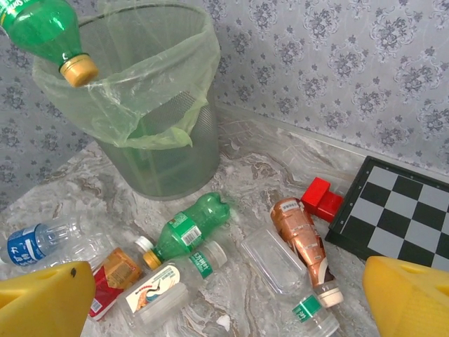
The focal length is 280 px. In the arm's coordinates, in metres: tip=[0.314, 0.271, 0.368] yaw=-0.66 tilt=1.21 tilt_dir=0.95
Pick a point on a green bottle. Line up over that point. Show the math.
Green bottle: pixel (38, 29)
Where the gripper would land: below the image
Offset right in the image ≈ -0.145 m
Offset up in the image ≈ 0.195 m
Image right, in the arm's axes = (cos(yaw), sin(yaw)) = (cos(-0.66), sin(-0.66)) = (0.790, -0.613)
Image up, in the arm's axes = (-sin(yaw), cos(yaw)) = (0.613, 0.790)
Move = offset right × image right + offset up × image up = -0.145 × (0.790, -0.613) + 0.195 × (0.613, 0.790) = (0.005, 0.243) m
Goal = tip + move = (0.314, 0.271) + (0.005, 0.243) = (0.319, 0.514) m
Length of the move = √(0.005² + 0.243²) = 0.243 m
Lined up before the move (within 0.02 m)? 0.243 ≥ 0.02, so no
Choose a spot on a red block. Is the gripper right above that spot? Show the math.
Red block: pixel (319, 200)
Where the gripper would land: below the image
Offset right in the image ≈ 0.127 m
Offset up in the image ≈ 0.249 m
Image right, in the arm's axes = (cos(yaw), sin(yaw)) = (cos(-0.66), sin(-0.66)) = (0.790, -0.613)
Image up, in the arm's axes = (-sin(yaw), cos(yaw)) = (0.613, 0.790)
Move = offset right × image right + offset up × image up = 0.127 × (0.790, -0.613) + 0.249 × (0.613, 0.790) = (0.253, 0.119) m
Goal = tip + move = (0.314, 0.271) + (0.253, 0.119) = (0.567, 0.390) m
Length of the move = √(0.253² + 0.119²) = 0.280 m
Lined up (within 0.02 m)? 0.280 ≥ 0.02, so no
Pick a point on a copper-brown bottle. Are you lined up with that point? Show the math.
Copper-brown bottle: pixel (302, 242)
Where the gripper would land: below the image
Offset right in the image ≈ 0.079 m
Offset up in the image ≈ 0.161 m
Image right, in the arm's axes = (cos(yaw), sin(yaw)) = (cos(-0.66), sin(-0.66)) = (0.790, -0.613)
Image up, in the arm's axes = (-sin(yaw), cos(yaw)) = (0.613, 0.790)
Move = offset right × image right + offset up × image up = 0.079 × (0.790, -0.613) + 0.161 × (0.613, 0.790) = (0.161, 0.079) m
Goal = tip + move = (0.314, 0.271) + (0.161, 0.079) = (0.475, 0.350) m
Length of the move = √(0.161² + 0.079²) = 0.179 m
Lined up (within 0.02 m)? 0.179 ≥ 0.02, so no
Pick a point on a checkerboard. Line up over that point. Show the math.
Checkerboard: pixel (400, 210)
Where the gripper would land: below the image
Offset right in the image ≈ 0.243 m
Offset up in the image ≈ 0.207 m
Image right, in the arm's axes = (cos(yaw), sin(yaw)) = (cos(-0.66), sin(-0.66)) = (0.790, -0.613)
Image up, in the arm's axes = (-sin(yaw), cos(yaw)) = (0.613, 0.790)
Move = offset right × image right + offset up × image up = 0.243 × (0.790, -0.613) + 0.207 × (0.613, 0.790) = (0.319, 0.015) m
Goal = tip + move = (0.314, 0.271) + (0.319, 0.015) = (0.633, 0.286) m
Length of the move = √(0.319² + 0.015²) = 0.319 m
Lined up before the move (within 0.02 m)? 0.319 ≥ 0.02, so no
